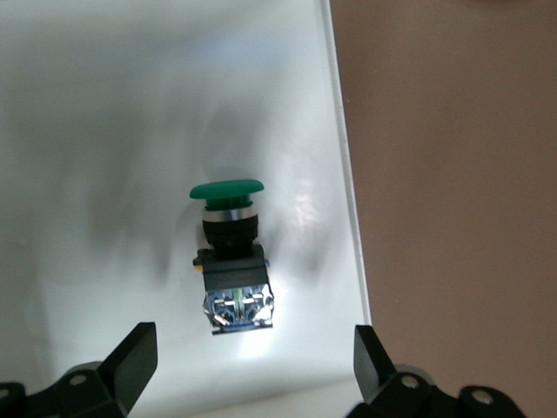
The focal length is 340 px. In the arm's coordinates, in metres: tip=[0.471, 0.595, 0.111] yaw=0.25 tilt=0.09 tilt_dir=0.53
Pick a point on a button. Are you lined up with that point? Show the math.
Button: at (230, 261)
Spot straight below the gripper: (257, 317)
Gap right in the image ≈ -0.014 m
Gap up in the image ≈ 0.031 m
Image right, in the arm's axes = (cos(yaw), sin(yaw)) = (cos(0.25), sin(0.25)) = (0.969, 0.247)
Image up, in the arm's axes = (-sin(yaw), cos(yaw)) = (-0.247, 0.969)
Move = gap right × image right + gap up × image up = -0.014 × (0.969, 0.247) + 0.031 × (-0.247, 0.969) = (-0.021, 0.027) m
Target = tip + move = (0.471, 0.595) + (-0.021, 0.027) = (0.450, 0.622) m
Distance to move = √((-0.021)² + 0.027²) = 0.034 m
Lined up (within 0.02 m)? 0.034 ≥ 0.02, so no
